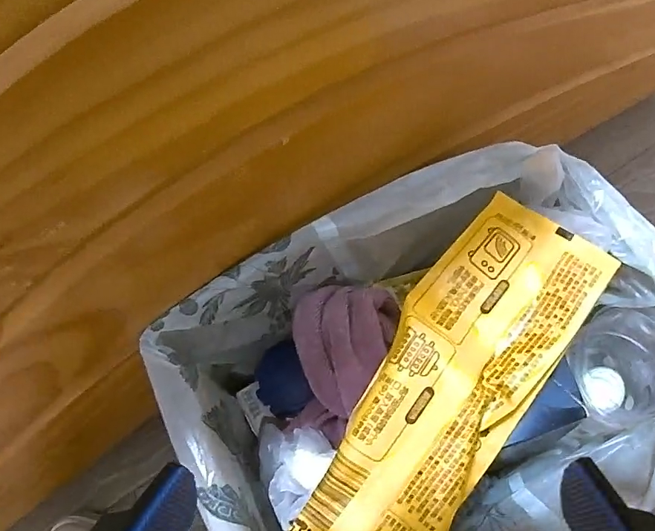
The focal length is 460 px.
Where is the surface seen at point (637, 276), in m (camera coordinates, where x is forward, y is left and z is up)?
(0.209, -0.168, 0.000)

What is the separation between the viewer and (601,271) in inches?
7.75

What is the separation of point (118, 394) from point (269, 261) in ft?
0.42

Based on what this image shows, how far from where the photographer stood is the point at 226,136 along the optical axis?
0.489ft

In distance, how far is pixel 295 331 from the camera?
0.806ft

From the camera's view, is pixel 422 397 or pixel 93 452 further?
pixel 93 452

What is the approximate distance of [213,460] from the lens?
0.19 m

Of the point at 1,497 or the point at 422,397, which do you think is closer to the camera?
the point at 422,397

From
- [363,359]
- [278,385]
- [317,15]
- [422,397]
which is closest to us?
[317,15]

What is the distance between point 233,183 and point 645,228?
0.698ft

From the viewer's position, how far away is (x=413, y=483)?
18.4cm

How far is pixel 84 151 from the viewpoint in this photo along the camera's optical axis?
116 millimetres

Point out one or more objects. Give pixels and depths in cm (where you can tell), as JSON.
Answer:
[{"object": "yellow wrapper", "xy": [448, 410], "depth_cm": 18.9}, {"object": "tall wooden panel", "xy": [159, 99], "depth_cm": 11.9}, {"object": "clear plastic bottle", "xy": [612, 365]}]

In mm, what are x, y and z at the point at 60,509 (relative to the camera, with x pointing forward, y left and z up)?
(337, 265, -217)

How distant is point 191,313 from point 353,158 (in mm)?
106

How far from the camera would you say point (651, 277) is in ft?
0.66

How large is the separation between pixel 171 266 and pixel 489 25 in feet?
0.56

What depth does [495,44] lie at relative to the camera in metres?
0.19
